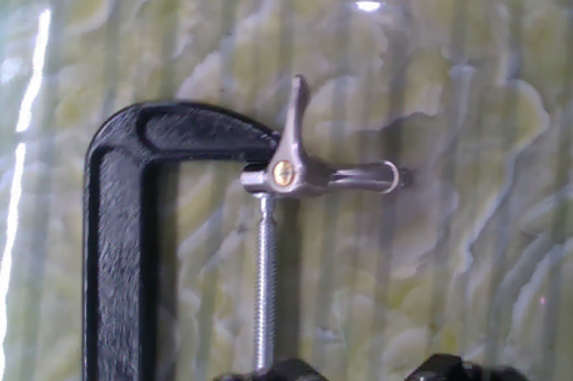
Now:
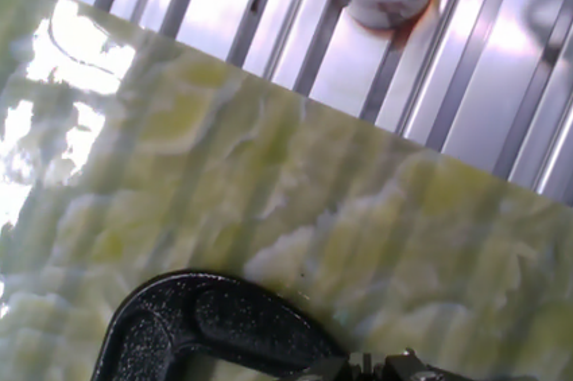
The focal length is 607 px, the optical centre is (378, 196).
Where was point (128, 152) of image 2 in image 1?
[60, 38]
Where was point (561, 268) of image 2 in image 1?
[414, 23]
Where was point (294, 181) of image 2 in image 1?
[192, 20]
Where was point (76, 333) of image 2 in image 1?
[62, 189]
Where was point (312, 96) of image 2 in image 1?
out of view
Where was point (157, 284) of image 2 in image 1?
[111, 123]
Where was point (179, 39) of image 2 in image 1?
out of view
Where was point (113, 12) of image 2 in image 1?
out of view
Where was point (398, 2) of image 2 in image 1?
out of view
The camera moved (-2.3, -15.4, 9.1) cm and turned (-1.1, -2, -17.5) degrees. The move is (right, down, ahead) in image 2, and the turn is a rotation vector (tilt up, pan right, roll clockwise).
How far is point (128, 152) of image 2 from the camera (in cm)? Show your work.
Match in image 1: (60, 38)
Lens distortion: small
With the camera's turn undone = (60, 38) rotated by (1.1, 2, 17.5) degrees = (147, -56)
Shift in y = -56 − 152 = -208 px
Pixels from centre = -56 − 196 = -252 px
Depth = (focal length × move down − pixels from centre × move ahead) / shift = (607 × (-15.4) − (-252) × 9.1) / (-208) = (-9347.8 − (-2293.2)) / (-208) = -7054.6 / (-208) = 33.9 cm
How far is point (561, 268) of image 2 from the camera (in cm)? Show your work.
Match in image 1: (414, 23)
Lens distortion: small
With the camera's turn undone = (414, 23) rotated by (1.1, 2, 17.5) degrees = (488, 32)
Shift in y = 32 − 268 = -236 px
Pixels from centre = 32 − 196 = -164 px
Depth = (focal length × move down − pixels from centre × move ahead) / shift = (607 × (-15.4) − (-164) × 9.1) / (-236) = (-9347.8 − (-1492.4)) / (-236) = -7855.4 / (-236) = 33.3 cm
